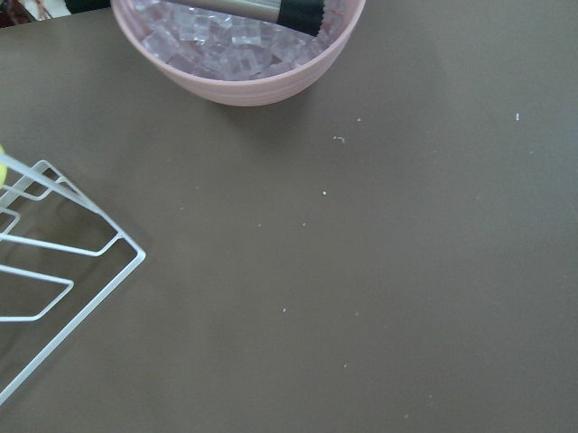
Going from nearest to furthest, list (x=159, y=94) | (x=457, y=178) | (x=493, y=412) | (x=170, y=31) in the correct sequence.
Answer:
(x=493, y=412) → (x=170, y=31) → (x=457, y=178) → (x=159, y=94)

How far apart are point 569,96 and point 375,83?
0.18 m

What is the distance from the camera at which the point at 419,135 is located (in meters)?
0.39

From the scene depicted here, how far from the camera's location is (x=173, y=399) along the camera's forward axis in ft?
1.11

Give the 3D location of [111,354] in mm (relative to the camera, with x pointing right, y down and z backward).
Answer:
(-147, 112, -347)

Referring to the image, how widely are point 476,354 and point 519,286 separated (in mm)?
69

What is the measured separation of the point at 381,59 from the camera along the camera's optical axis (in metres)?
0.41

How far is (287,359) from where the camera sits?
0.34 m

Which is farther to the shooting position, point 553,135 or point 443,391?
point 553,135

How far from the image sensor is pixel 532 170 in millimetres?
378

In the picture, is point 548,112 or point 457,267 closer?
point 457,267

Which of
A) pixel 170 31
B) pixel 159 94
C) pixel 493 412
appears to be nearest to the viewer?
pixel 493 412

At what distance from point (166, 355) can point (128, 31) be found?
25.8cm

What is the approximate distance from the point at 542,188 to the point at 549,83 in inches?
4.23

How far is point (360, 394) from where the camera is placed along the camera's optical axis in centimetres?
33.5

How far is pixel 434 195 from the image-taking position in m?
0.37

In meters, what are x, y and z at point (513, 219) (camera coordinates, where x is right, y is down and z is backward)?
(0.196, 0.001, -0.367)

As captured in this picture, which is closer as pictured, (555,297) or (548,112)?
(555,297)

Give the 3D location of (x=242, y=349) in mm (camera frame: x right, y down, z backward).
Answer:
(-39, 108, -345)

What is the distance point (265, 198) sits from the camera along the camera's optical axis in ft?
1.24

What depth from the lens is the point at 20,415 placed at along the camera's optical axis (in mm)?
337

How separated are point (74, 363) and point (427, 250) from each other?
1.020 ft

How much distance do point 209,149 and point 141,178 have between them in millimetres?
68
